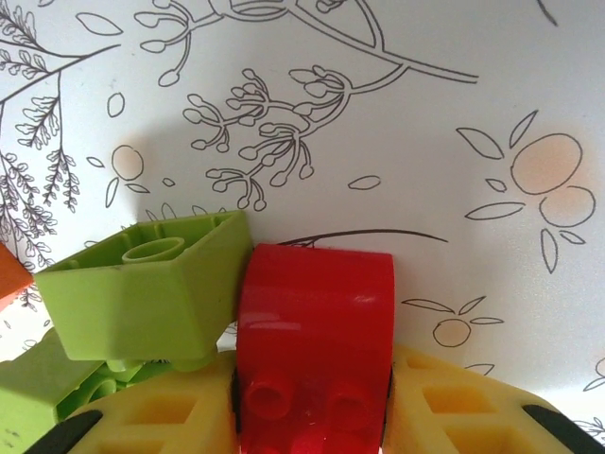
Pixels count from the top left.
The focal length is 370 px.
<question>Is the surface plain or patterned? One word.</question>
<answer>Patterned</answer>
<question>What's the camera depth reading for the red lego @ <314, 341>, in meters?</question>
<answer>0.073 meters.</answer>
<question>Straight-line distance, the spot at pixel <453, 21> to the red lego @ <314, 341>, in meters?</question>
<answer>0.066 meters.</answer>
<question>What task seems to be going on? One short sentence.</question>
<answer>A gripper is picking up or placing a red toy block.</answer>
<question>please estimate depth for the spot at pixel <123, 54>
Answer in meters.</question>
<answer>0.083 meters.</answer>
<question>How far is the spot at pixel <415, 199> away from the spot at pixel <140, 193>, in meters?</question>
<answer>0.067 meters.</answer>
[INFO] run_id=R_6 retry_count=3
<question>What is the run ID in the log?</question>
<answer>The run ID is R_6.</answer>
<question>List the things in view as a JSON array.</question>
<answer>["red toy block", "green toy blocks", "orange object", "yellow gripper fingers", "patterned surface"]</answer>
